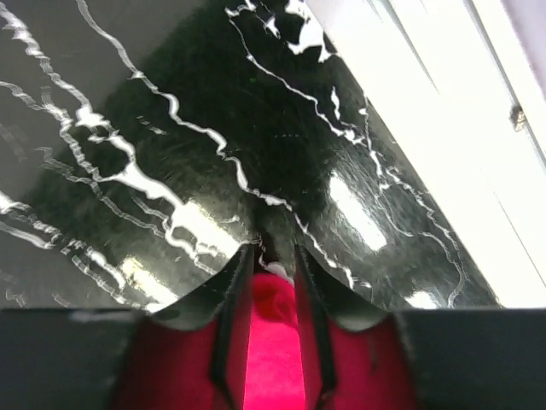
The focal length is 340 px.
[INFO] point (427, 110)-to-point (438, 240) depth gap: 2.5 cm.
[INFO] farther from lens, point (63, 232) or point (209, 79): Point (63, 232).
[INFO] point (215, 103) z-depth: 13.3 cm.
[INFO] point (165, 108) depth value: 13.4 cm.
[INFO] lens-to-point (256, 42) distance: 12.3 cm.
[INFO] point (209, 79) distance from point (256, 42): 2.3 cm.
